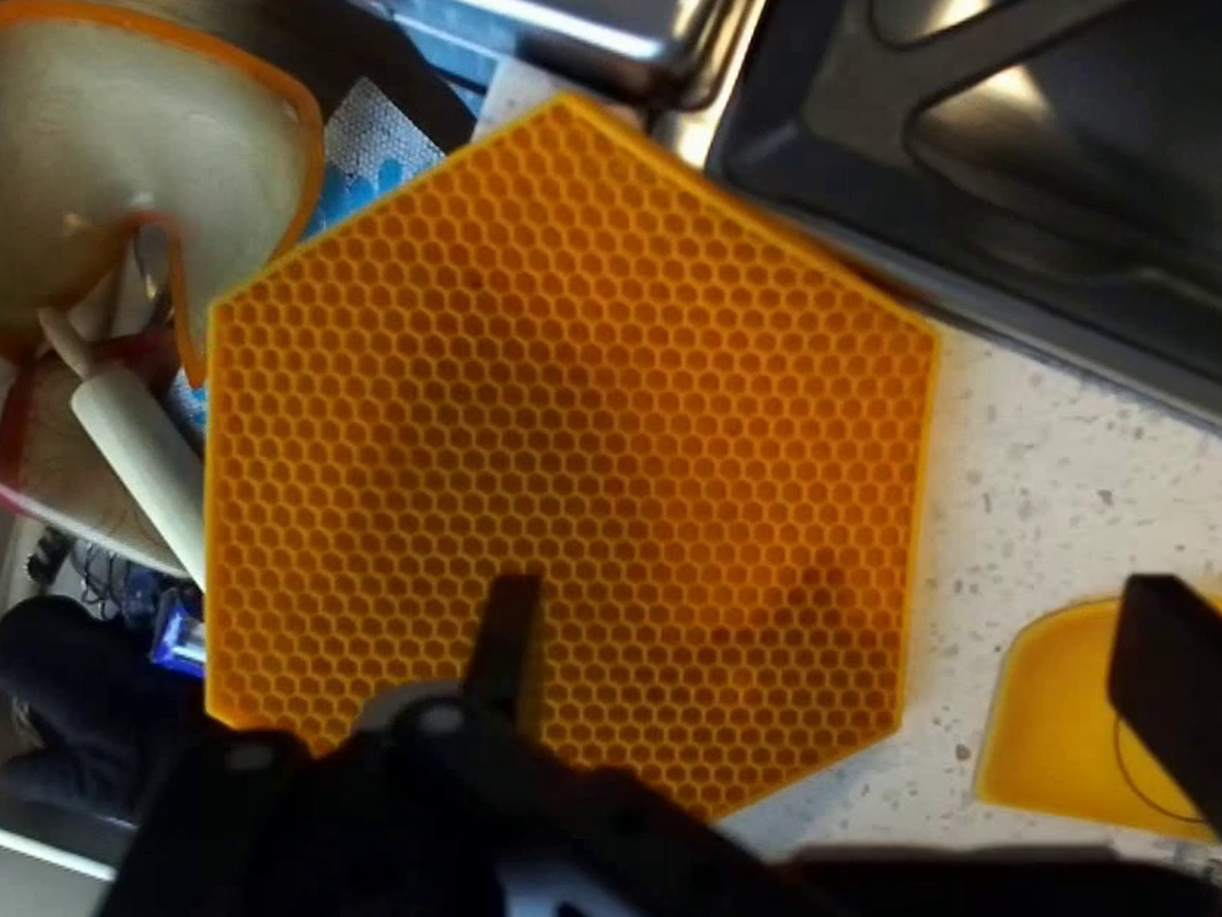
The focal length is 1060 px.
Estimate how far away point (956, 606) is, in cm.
26.0
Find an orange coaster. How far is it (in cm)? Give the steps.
Pixel: (563, 382)
Edge pixels: (210, 416), (920, 482)
Span in pixels = sqrt((920 - 210)**2 + (482 - 416)**2) = 713 px
Actual span ~ 16.4 cm
Distance = focal length * actual span / span in pixels = 1060 * 16.4 / 713 = 24.4 cm
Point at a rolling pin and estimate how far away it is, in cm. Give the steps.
Pixel: (138, 440)
Edge pixels: (106, 460), (167, 416)
Span in pixels = sqrt((167 - 106)**2 + (460 - 416)**2) = 75 px
Actual span ~ 5.9 cm
Distance = focal length * actual span / span in pixels = 1060 * 5.9 / 75 = 83.4 cm
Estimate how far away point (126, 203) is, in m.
0.884
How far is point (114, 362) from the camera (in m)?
0.902
